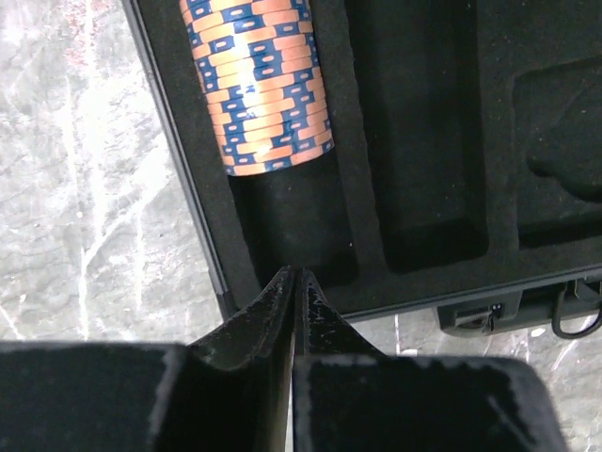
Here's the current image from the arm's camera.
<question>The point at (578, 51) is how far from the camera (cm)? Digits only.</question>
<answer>13.1</answer>
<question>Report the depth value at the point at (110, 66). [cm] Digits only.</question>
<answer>18.2</answer>
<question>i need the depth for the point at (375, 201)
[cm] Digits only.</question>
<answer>16.4</answer>
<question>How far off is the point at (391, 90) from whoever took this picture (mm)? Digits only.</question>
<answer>154</answer>
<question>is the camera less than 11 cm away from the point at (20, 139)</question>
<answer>no</answer>
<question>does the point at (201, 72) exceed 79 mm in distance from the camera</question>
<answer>yes</answer>
